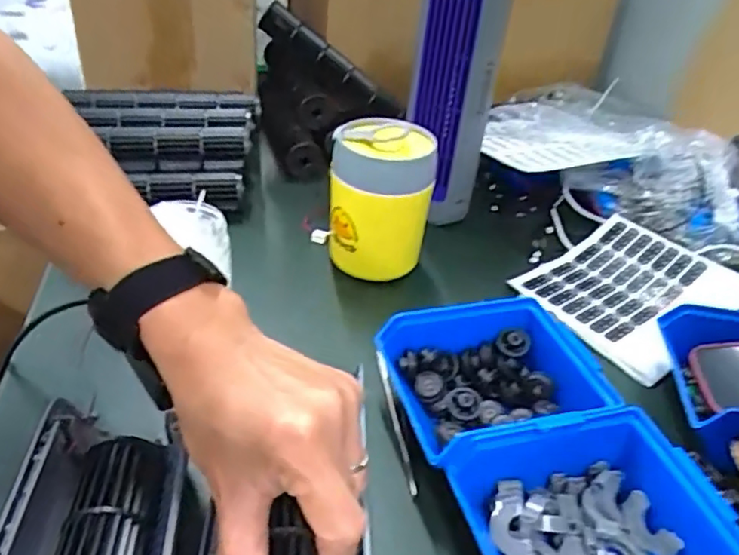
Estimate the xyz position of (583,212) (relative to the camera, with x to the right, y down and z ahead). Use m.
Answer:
(0.249, -0.076, 0.701)

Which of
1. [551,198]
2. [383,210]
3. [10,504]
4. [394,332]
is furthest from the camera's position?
[551,198]

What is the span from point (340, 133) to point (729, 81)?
36.21 inches

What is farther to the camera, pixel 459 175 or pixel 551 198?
pixel 551 198

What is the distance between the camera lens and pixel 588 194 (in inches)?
27.78

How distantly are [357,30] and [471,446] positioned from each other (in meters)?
0.816

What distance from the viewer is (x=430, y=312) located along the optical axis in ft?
1.462

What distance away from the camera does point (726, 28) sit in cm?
98.2

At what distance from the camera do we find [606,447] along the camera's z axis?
1.283 feet

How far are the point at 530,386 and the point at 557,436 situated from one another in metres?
0.079

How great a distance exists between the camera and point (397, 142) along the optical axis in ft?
1.751

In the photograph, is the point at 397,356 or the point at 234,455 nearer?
the point at 234,455

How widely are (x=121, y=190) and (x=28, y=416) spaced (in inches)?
8.34

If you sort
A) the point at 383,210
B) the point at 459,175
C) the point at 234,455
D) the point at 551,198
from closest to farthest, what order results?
the point at 234,455, the point at 383,210, the point at 459,175, the point at 551,198

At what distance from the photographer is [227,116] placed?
66.8cm

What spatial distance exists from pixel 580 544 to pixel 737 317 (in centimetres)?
23.9

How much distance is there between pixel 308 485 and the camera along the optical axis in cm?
26.0

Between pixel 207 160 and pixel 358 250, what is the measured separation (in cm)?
19.9

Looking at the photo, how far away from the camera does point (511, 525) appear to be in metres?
0.356

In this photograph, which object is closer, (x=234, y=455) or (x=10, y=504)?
(x=234, y=455)

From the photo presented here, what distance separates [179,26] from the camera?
820mm

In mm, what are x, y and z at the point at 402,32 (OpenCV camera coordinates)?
(51, -384, 944)

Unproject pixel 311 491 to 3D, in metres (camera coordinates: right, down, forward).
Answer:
(-0.025, 0.092, 0.260)
